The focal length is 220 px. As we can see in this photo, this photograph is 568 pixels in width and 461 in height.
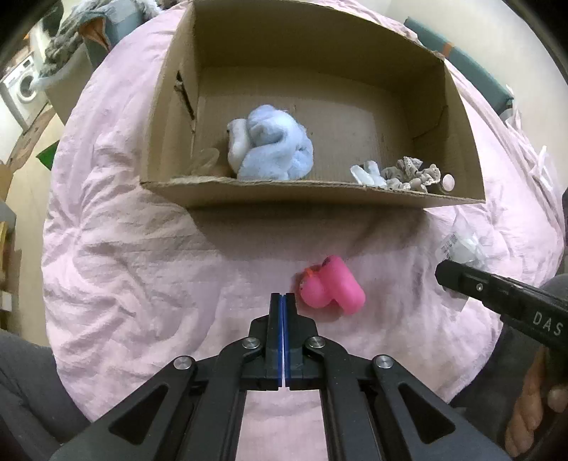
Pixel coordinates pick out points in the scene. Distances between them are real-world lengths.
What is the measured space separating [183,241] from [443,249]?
0.197 meters

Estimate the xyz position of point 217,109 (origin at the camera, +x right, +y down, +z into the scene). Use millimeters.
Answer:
(-67, -138, 192)

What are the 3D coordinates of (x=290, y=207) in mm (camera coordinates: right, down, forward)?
(8, -29, 192)

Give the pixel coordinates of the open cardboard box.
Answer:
(320, 193)

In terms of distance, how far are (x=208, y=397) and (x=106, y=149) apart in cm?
28.0

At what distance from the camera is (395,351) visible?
0.514 feet

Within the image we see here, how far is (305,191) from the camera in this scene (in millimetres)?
126

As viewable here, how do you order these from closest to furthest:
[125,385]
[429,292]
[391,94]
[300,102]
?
[125,385], [429,292], [300,102], [391,94]

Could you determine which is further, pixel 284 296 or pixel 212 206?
pixel 212 206

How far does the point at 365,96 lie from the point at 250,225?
0.224 m

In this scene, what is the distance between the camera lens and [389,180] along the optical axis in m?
0.189

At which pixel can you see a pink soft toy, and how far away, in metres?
[332, 285], 0.148 metres

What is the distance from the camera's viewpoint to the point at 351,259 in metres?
0.187

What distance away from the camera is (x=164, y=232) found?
0.161 meters

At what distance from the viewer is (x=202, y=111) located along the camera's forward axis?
18.9 cm

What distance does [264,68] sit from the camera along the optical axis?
0.199 m

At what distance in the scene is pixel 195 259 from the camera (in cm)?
15.9

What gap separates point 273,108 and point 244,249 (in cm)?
12.3

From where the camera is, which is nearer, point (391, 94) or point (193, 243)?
point (193, 243)
